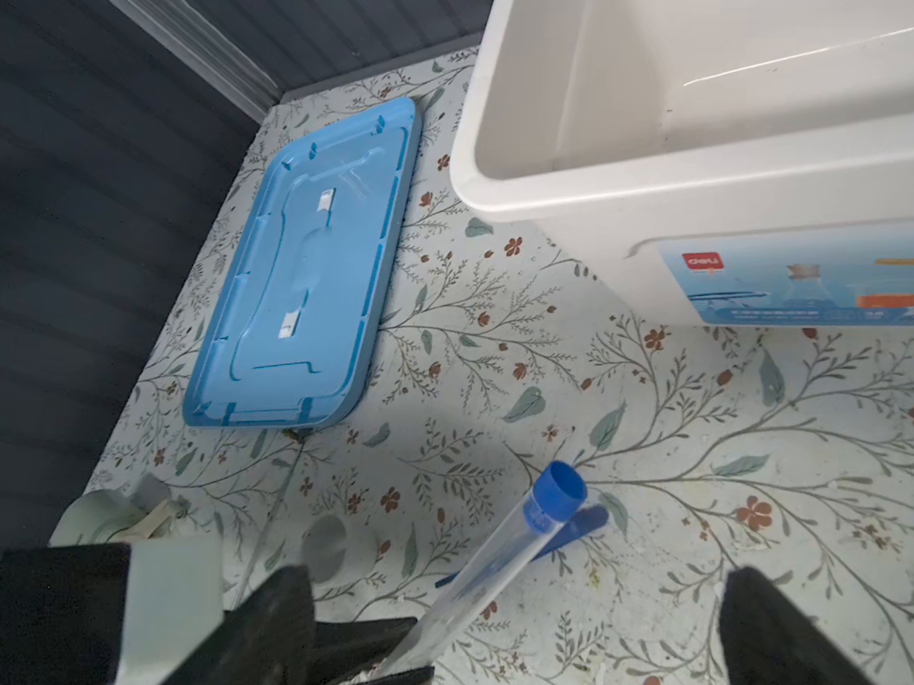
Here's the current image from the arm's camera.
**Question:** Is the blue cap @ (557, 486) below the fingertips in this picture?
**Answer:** No.

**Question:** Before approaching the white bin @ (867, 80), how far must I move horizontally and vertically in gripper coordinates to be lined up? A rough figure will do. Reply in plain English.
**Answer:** The in-plane displacement from the gripper axis to the white bin @ (867, 80) amounts to 0.22 meters to the right and 0.05 meters up.

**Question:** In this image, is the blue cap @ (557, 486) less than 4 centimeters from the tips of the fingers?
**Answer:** No

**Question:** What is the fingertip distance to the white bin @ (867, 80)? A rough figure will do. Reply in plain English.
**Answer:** Measured at the fingertips, my distance to the white bin @ (867, 80) is 0.36 meters.

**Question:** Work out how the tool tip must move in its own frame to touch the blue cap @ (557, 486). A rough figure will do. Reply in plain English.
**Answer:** Using the gripper's own axes, the move from the fingertips to the blue cap @ (557, 486) is 0.01 meters to the right, 0.04 meters down and 0.06 meters forward.

